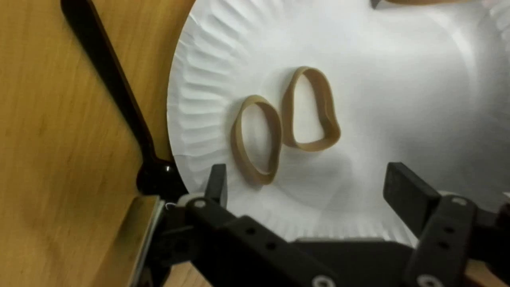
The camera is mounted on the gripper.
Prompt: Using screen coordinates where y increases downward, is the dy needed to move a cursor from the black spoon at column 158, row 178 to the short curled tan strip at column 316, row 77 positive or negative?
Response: negative

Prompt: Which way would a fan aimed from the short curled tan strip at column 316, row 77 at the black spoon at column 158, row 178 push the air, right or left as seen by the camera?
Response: left

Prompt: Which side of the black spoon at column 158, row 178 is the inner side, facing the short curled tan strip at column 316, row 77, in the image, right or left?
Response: right

